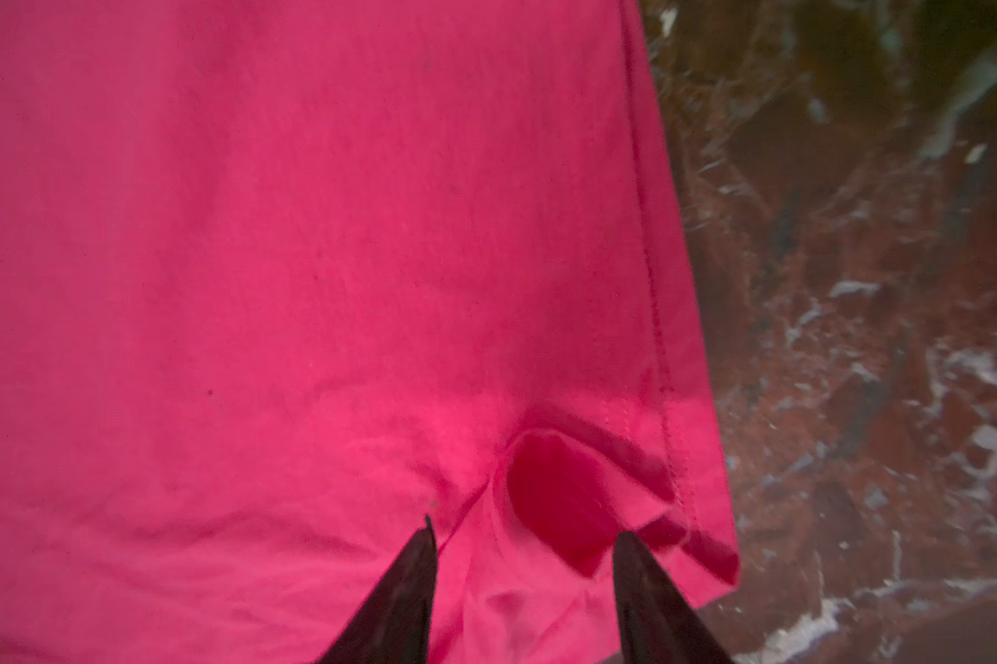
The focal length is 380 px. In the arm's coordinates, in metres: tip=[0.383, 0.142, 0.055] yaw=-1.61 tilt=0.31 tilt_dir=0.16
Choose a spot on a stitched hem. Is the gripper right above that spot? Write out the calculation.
Stitched hem: at (652, 286)
Going straight down, the gripper lands at: (524, 466)
Offset right in the image ≈ 0.043 m
Offset up in the image ≈ 0.059 m
Image right, in the arm's axes = (cos(yaw), sin(yaw)) = (cos(-1.61), sin(-1.61)) = (-0.039, -0.999)
Image up, in the arm's axes = (-sin(yaw), cos(yaw)) = (0.999, -0.039)
Move = offset right · image right + offset up · image up = 0.043 · (-0.039, -0.999) + 0.059 · (0.999, -0.039) = (0.057, -0.045) m
Goal = tip + move = (0.383, 0.142) + (0.057, -0.045) = (0.440, 0.097) m
Distance to move = √(0.057² + (-0.045)²) = 0.073 m
Lined up (within 0.02 m)? 0.073 ≥ 0.02, so no
